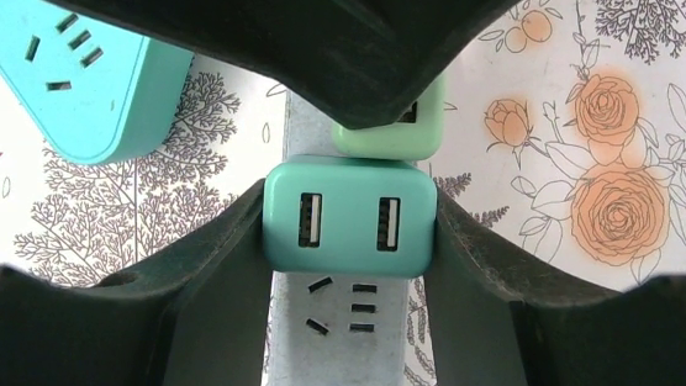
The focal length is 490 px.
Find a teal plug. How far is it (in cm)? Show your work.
Position in the image: (348, 216)
Endpoints: (263, 212), (434, 220)
Size in the image = sqrt((434 - 263)^2 + (220 - 212)^2) = 171 px
Physical size: about 4.0 cm
Depth = focal length * physical size / size in the image = 490 * 4.0 / 171 = 11.5 cm
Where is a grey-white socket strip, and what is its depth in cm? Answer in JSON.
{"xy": [334, 376], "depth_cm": 15.4}
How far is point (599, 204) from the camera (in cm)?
18.9
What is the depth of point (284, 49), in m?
0.081
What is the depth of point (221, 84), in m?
0.181
